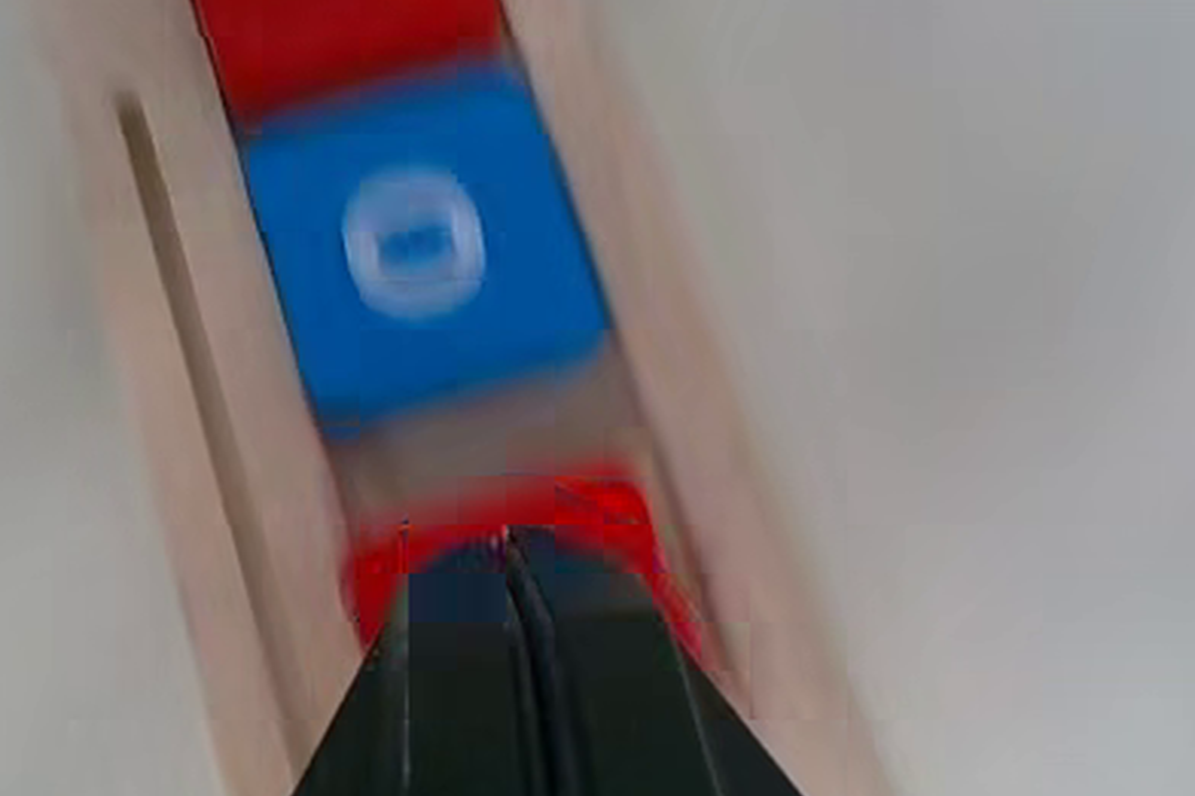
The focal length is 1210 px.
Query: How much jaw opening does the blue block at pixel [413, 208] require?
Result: approx. 3.3 centimeters
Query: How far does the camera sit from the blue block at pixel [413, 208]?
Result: approx. 13.1 centimeters
